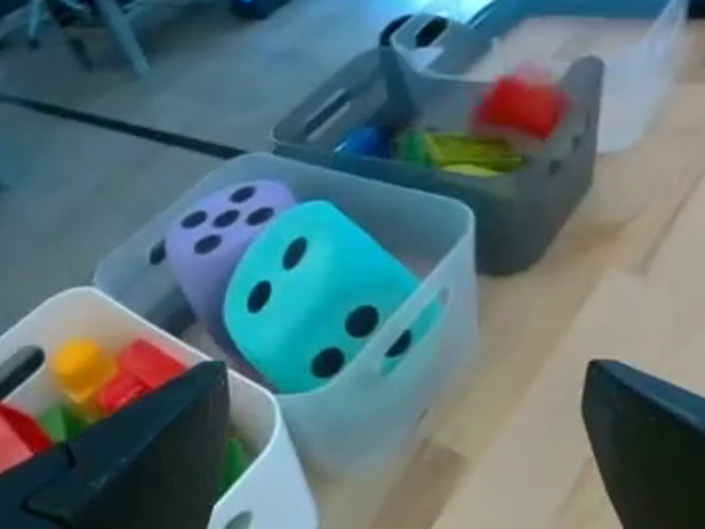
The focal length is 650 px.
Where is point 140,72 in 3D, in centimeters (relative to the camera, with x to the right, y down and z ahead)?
(-109.1, -99.0, 336.4)

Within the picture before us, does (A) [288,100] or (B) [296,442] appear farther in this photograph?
(A) [288,100]

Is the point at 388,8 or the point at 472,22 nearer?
the point at 472,22

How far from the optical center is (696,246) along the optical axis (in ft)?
1.234

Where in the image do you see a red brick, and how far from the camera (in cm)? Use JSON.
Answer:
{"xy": [522, 104], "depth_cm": 41.6}

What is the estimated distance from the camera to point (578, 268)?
0.388m

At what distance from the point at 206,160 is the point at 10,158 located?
1161 mm

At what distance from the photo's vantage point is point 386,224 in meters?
0.380

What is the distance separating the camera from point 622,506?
0.094 m

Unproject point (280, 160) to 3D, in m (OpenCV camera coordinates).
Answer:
(-0.045, -0.066, 0.414)

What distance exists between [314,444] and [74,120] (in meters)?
3.254

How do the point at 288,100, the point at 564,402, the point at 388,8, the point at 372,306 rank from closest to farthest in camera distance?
the point at 372,306, the point at 564,402, the point at 288,100, the point at 388,8

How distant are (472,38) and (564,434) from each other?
41.5 centimetres

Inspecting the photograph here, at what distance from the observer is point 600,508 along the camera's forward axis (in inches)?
10.96

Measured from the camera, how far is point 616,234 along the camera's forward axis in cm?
40.1

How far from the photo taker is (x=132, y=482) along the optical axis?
0.069 meters

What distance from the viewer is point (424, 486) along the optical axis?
310 millimetres

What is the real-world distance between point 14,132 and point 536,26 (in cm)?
323.1
